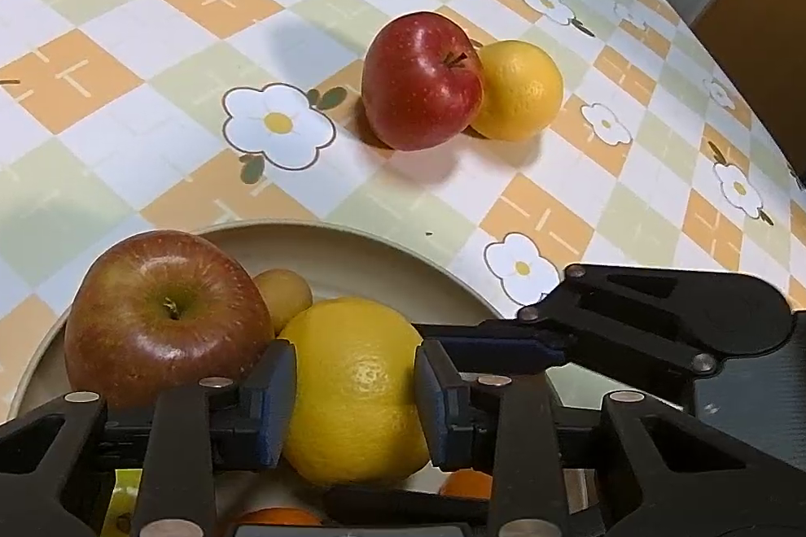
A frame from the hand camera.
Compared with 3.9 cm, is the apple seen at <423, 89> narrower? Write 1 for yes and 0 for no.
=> 0
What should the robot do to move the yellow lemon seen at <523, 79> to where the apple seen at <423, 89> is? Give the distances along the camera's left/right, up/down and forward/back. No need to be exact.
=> left by 6 cm, down by 1 cm, back by 3 cm
